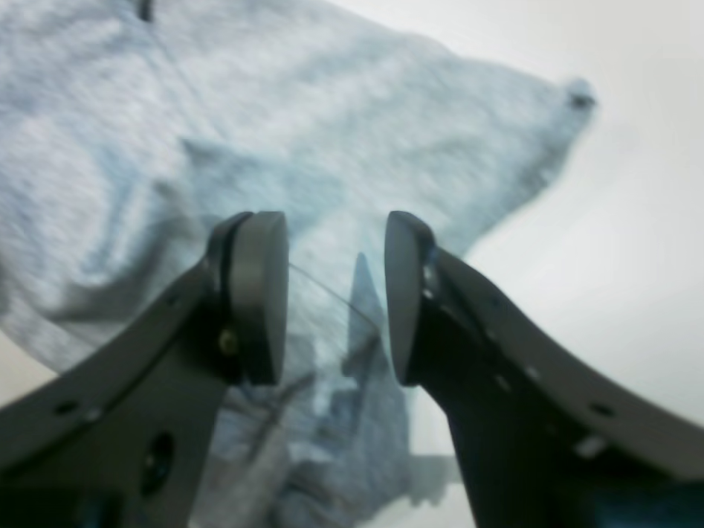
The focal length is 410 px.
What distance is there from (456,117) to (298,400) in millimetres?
129

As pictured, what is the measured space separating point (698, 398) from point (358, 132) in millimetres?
202

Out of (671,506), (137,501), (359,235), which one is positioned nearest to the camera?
(671,506)

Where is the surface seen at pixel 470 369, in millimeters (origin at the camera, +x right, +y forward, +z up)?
(22, 74, -19)

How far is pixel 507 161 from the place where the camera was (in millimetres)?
165

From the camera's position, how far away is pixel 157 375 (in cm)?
6.6

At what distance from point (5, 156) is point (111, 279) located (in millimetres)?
61

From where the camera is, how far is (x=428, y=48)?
169mm

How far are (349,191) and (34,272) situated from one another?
0.128 m

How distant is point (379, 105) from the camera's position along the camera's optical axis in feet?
0.529

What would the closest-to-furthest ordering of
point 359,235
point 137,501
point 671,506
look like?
point 671,506 < point 137,501 < point 359,235

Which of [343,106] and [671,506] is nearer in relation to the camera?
[671,506]

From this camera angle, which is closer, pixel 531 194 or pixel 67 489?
pixel 67 489

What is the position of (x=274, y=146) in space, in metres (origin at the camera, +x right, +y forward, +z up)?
(-0.029, 0.155, 0.045)

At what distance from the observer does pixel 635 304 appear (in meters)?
0.186

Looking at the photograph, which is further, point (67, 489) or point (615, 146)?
point (615, 146)

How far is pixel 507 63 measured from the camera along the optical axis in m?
0.175

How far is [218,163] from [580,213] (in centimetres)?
15.8

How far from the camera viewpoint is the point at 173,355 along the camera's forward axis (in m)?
0.071

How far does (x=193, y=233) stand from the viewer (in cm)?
16.2

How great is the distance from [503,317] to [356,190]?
93 millimetres

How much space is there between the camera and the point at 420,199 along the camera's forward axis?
0.508ft

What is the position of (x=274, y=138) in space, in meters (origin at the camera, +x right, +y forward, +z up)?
(-0.029, 0.156, 0.048)
